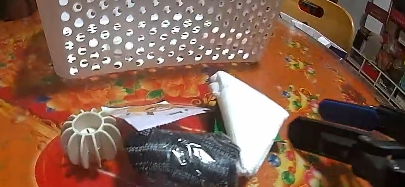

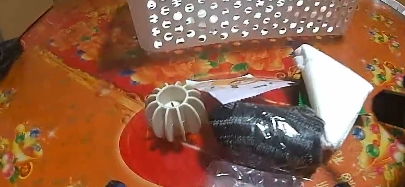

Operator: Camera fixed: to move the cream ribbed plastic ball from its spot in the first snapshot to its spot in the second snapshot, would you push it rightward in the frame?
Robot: yes
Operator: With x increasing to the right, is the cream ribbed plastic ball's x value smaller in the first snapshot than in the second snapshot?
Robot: yes
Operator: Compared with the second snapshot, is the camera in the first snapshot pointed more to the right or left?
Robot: right
